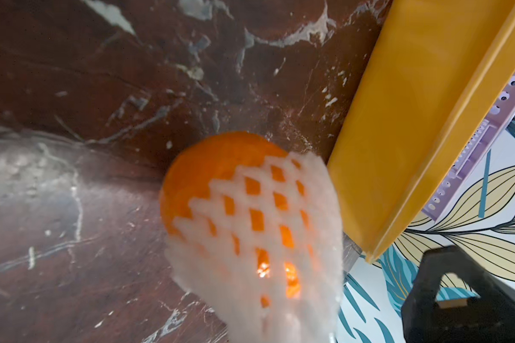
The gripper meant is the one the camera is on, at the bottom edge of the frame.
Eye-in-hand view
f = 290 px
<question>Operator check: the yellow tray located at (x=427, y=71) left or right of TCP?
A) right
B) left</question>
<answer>A) right</answer>
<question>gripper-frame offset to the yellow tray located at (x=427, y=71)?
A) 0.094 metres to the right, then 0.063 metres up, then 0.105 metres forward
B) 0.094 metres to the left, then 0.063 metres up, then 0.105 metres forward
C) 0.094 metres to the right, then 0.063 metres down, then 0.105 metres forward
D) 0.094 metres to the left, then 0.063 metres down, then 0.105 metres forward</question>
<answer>A) 0.094 metres to the right, then 0.063 metres up, then 0.105 metres forward</answer>
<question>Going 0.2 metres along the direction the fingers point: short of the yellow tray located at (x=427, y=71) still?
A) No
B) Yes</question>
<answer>A) No</answer>
